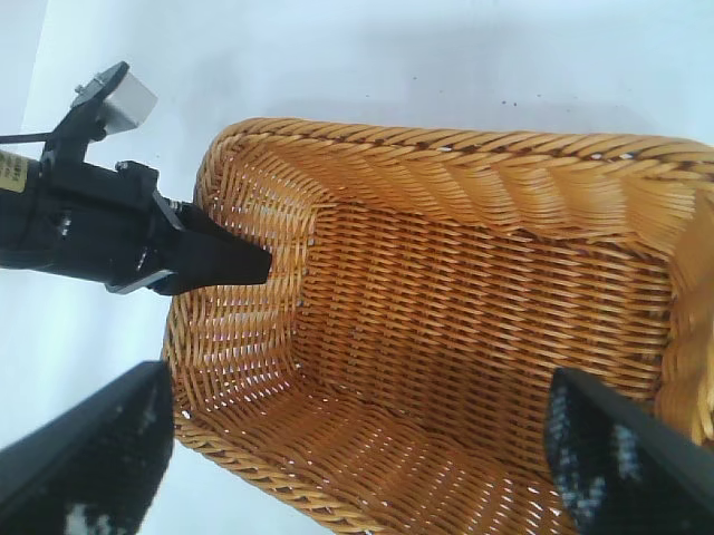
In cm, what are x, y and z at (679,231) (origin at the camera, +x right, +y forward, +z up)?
(13.5, 24.4, 1.0)

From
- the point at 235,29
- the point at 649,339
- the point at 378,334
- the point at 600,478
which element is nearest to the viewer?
the point at 600,478

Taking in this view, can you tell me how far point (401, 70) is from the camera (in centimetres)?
37.5

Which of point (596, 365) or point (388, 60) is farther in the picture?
point (388, 60)

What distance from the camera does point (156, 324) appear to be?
478 mm

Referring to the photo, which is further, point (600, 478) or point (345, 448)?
point (345, 448)

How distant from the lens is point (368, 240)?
36.6 cm

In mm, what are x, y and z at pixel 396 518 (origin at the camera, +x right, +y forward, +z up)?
(17, 264, -121)

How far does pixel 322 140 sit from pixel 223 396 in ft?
0.550

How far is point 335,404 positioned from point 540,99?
0.712ft

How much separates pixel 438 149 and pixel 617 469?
185mm

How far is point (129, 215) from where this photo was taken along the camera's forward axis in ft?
0.967

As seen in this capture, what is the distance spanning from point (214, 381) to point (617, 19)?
0.999ft

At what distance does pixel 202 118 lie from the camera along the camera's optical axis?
0.479 meters

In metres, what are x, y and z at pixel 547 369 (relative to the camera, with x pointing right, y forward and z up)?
(0.097, 0.297, -0.059)

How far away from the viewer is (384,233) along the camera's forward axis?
36.0cm

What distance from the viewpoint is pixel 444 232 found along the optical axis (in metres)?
0.337

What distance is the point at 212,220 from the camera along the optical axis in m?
0.332

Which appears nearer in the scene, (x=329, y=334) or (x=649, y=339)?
(x=649, y=339)

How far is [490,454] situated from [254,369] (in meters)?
0.156

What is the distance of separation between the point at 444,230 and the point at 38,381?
451 mm

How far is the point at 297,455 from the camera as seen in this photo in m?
0.308

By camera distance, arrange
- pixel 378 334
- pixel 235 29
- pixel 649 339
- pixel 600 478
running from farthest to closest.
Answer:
pixel 235 29 → pixel 378 334 → pixel 649 339 → pixel 600 478
